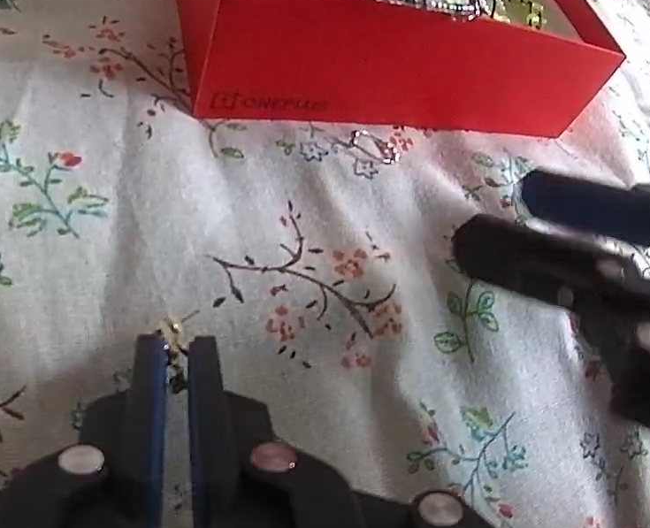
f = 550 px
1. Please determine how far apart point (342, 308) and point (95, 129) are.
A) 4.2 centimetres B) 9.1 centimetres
B) 9.1 centimetres
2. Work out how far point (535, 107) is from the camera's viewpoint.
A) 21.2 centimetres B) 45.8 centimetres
A) 21.2 centimetres
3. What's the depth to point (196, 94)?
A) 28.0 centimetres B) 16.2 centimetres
B) 16.2 centimetres
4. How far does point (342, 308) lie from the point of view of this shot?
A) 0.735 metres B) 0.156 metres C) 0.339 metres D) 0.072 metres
B) 0.156 metres
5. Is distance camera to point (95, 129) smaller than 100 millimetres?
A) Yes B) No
B) No
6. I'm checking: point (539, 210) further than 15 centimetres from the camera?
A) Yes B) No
A) Yes
